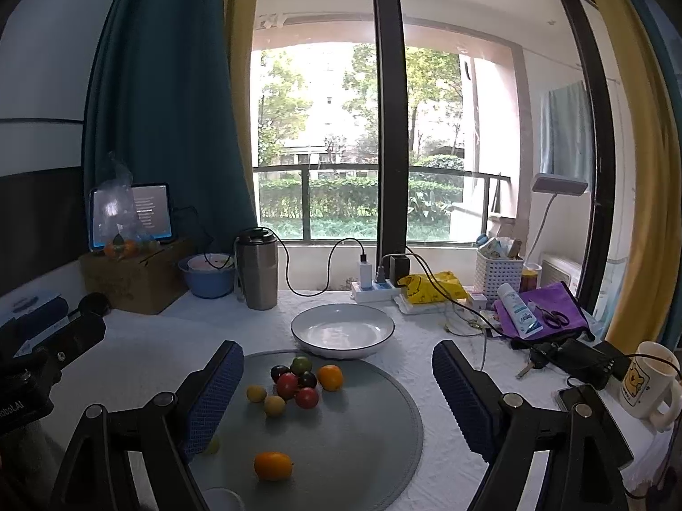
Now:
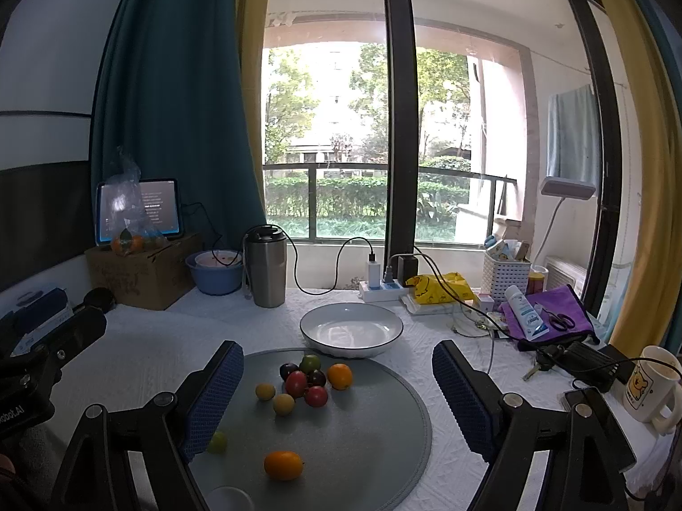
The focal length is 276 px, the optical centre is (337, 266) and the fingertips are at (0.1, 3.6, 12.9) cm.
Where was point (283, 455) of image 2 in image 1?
[272, 456]
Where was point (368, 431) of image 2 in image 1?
[359, 432]
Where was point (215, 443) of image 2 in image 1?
[212, 444]
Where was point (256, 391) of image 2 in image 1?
[247, 394]
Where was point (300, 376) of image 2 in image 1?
[291, 378]
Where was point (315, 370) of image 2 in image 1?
[306, 372]
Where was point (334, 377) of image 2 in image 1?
[324, 378]
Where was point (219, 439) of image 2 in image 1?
[214, 440]
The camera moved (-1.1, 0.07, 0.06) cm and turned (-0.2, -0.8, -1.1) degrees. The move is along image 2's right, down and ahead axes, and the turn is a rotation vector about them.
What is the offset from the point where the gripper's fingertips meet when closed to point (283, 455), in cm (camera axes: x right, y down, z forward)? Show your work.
In image 1: (272, 456)
Lens distortion: too large to triangulate
Depth by eye ~ 20.7 cm
Right of the camera ~ -5.0 cm
Down from the camera ~ 17.5 cm
Offset = (right, down, depth) - fingertips = (-5.0, 17.5, 20.7) - (0.1, 3.6, 12.9) = (-5.1, 13.9, 7.8) cm
Would closing now pinch that exact spot? no
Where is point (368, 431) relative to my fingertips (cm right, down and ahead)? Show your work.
In image 1: (359, 432)
Lens distortion: too large to triangulate
Depth by eye ~ 27.3 cm
Right of the camera ~ 3.6 cm
Down from the camera ~ 18.9 cm
Offset = (right, down, depth) - fingertips = (3.6, 18.9, 27.3) - (0.1, 3.6, 12.9) = (3.5, 15.3, 14.4) cm
Would closing now pinch that exact spot? no
